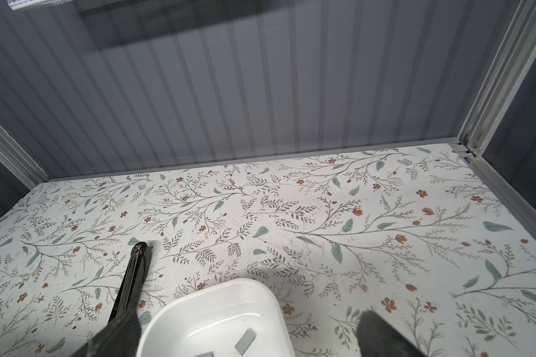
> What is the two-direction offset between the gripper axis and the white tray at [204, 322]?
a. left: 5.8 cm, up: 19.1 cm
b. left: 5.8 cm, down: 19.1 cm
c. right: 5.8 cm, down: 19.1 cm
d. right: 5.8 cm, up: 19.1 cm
b. left: 5.8 cm, down: 19.1 cm
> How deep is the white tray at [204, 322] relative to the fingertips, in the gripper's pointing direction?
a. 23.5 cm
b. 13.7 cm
b. 13.7 cm
